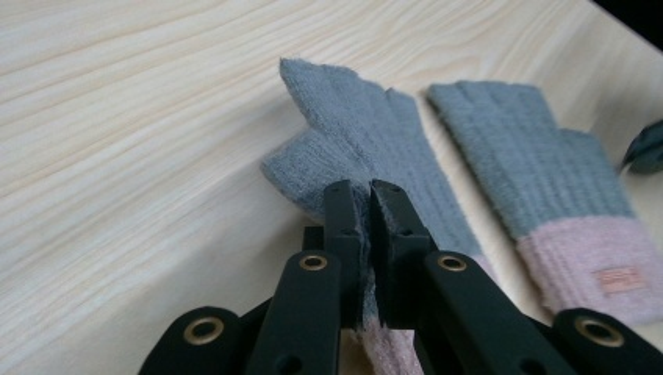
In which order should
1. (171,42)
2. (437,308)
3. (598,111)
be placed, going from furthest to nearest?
(598,111) > (171,42) > (437,308)

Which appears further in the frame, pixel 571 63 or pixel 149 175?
pixel 571 63

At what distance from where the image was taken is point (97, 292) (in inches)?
4.66

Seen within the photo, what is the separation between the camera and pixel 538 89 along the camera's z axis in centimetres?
22.9

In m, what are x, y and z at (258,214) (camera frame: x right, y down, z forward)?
(-0.032, 0.012, 0.148)

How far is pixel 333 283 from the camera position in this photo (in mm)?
66

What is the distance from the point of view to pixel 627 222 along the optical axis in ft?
0.61

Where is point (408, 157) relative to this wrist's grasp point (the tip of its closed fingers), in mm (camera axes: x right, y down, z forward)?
(29, -23, 59)

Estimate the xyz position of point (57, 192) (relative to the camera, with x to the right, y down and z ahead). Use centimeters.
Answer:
(-10.6, 0.2, 13.0)

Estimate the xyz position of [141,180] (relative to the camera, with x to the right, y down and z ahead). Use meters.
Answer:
(-0.079, -0.003, 0.141)

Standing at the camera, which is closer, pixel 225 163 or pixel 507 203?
pixel 225 163

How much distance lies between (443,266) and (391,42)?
0.20m

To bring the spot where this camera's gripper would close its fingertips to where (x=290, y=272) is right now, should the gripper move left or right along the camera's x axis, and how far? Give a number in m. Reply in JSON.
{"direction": "left", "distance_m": 0.018}

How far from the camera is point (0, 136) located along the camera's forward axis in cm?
13.4

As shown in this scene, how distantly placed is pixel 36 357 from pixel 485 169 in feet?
0.67

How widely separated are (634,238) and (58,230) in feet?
0.89

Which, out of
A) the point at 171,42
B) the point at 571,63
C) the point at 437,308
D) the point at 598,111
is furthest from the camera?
the point at 571,63

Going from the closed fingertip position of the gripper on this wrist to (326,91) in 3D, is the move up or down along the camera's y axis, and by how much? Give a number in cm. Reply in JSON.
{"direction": "up", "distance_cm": 5.2}

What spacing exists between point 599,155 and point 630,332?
0.648 feet

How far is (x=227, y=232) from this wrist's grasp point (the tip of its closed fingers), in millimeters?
60

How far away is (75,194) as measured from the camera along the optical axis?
0.13m

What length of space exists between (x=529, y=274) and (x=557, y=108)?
0.465 feet

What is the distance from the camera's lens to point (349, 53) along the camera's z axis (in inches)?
8.30

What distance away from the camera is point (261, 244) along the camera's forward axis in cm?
14.2

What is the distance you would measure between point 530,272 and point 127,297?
0.591 ft

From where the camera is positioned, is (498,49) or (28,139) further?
(498,49)

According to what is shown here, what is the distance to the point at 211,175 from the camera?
15.0cm
